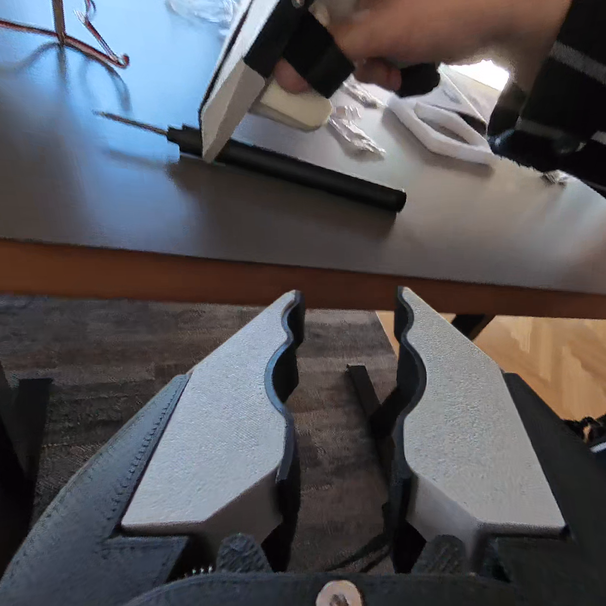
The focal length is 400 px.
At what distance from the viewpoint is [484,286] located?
0.27 m

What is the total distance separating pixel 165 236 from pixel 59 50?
7.70 inches

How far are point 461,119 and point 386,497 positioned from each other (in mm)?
1061

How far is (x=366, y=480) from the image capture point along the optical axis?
3.910 ft

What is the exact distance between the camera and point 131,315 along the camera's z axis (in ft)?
4.54

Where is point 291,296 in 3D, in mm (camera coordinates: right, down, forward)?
(-2, -1, 127)

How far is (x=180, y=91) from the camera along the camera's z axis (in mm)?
323

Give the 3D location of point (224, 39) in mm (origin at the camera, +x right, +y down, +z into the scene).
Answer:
(-76, -271, 450)

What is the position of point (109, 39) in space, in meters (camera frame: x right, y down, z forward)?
(-0.144, -0.201, 0.346)

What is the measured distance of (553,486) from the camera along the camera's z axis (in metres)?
0.06

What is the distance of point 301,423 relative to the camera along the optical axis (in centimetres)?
127.6

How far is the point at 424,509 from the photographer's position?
65mm

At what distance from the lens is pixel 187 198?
22.9 cm

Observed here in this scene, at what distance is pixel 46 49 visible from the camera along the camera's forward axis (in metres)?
0.30
